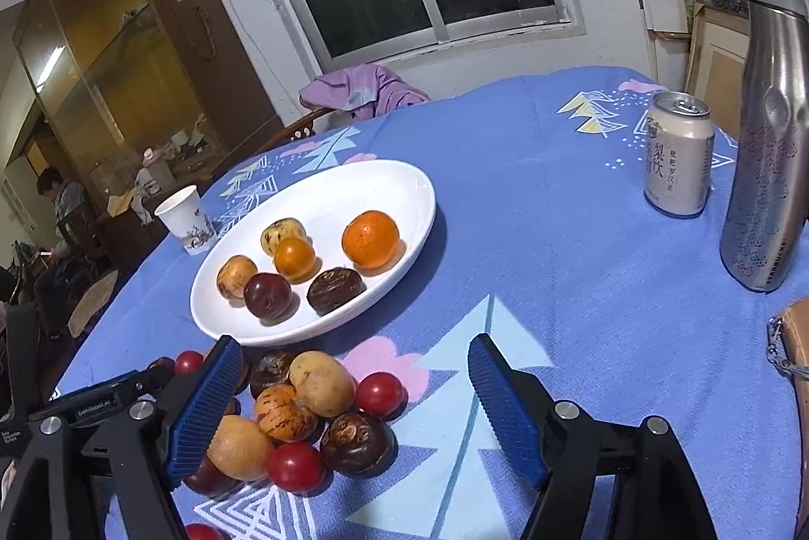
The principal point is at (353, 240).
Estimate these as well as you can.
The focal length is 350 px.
- pos of the dark plum relative to cam, x right, y up, z backward, in centimeters
= -7.0, -3.9, -26.9
- Output the position of the paper cup relative to the camera: x, y, z in centimeters, axes x right, y up, z backward.
= -23.8, 3.9, -44.6
